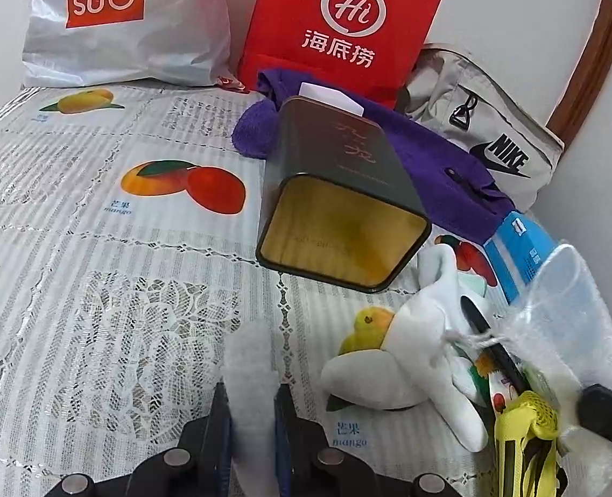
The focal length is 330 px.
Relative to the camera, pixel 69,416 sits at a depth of 86 mm.
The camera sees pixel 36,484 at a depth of 62 mm.
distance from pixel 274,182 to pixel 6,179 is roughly 185 mm
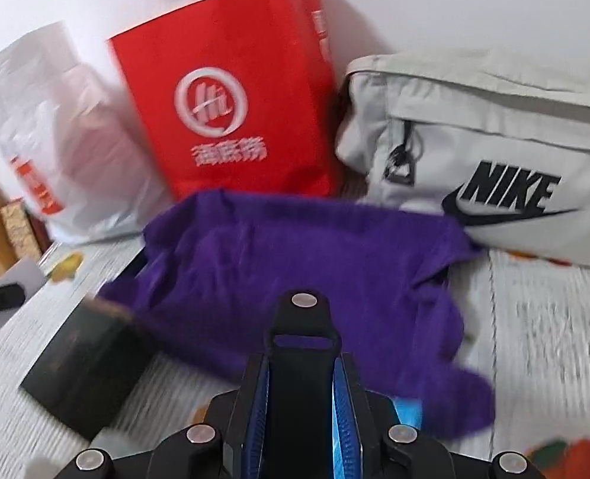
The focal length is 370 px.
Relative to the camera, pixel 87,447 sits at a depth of 253 mm.
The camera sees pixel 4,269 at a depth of 802 mm.
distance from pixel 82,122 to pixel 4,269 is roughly 722 mm
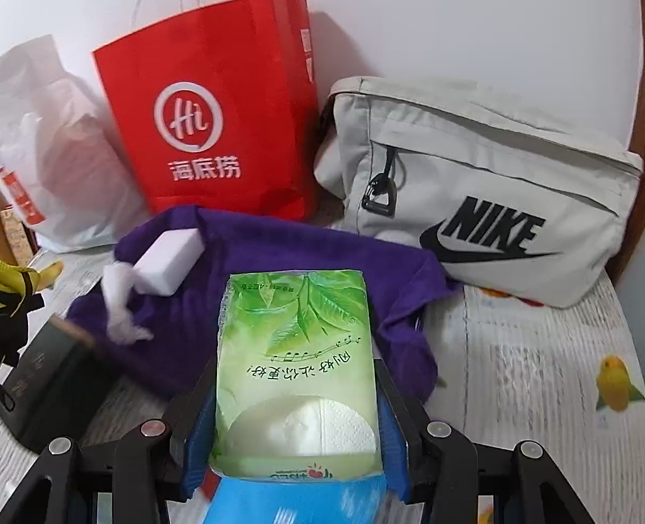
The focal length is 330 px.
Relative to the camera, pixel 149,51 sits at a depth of 253 mm.
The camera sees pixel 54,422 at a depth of 171 mm.
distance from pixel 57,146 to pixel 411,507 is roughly 516 mm
